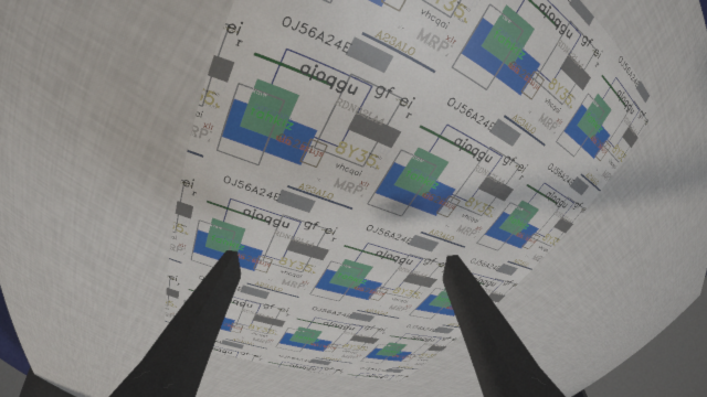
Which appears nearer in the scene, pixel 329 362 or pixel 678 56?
pixel 678 56

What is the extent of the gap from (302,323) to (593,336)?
36.2cm

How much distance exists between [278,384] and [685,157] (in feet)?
1.266

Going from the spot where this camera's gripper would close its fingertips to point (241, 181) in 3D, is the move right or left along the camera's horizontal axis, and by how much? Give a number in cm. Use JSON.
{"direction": "left", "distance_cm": 4.3}

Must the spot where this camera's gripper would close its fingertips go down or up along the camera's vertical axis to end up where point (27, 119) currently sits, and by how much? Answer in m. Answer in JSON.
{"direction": "up", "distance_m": 0.064}

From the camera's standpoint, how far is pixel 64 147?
10.8cm

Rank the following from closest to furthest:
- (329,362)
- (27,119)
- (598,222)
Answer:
(27,119), (598,222), (329,362)

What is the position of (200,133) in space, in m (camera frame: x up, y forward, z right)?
(0.025, 0.116, -0.060)

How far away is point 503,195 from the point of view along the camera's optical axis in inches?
5.87

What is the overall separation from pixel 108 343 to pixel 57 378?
0.865ft

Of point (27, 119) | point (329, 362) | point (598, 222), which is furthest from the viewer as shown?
point (329, 362)

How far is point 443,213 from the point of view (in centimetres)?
15.1

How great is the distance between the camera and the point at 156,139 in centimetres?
11.4

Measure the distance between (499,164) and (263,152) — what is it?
104 millimetres

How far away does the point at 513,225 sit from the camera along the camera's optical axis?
0.162 metres

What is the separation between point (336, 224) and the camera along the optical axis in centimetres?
14.9

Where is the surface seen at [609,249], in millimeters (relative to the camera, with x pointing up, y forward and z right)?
(-40, 193, 198)

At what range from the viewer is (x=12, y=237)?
132 mm

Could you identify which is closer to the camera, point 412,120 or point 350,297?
point 412,120

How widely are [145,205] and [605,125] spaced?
235mm

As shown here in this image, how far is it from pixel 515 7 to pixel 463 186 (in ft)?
0.271

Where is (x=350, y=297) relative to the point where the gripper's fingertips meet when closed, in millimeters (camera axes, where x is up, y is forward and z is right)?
(-32, 63, 3)

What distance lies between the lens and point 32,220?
0.127 meters

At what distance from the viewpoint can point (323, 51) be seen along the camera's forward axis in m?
0.104

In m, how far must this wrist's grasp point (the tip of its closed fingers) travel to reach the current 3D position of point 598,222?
0.176

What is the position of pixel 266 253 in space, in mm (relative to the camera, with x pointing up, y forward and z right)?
(-27, 155, -43)
